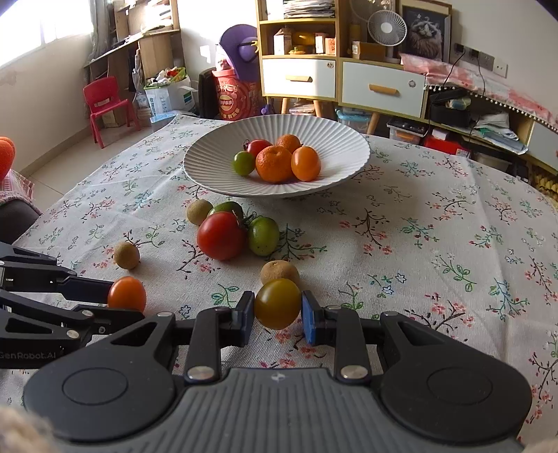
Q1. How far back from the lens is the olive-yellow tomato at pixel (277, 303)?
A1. ~13.2 cm

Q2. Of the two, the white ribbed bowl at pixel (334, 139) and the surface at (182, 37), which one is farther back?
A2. the surface at (182, 37)

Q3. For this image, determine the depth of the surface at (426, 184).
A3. ~28.2 cm

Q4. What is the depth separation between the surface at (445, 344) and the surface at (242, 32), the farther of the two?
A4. ~98.9 cm

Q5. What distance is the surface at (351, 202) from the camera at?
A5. ~26.0 cm

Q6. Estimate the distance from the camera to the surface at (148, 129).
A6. ~158.6 cm

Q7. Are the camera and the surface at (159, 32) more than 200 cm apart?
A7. no

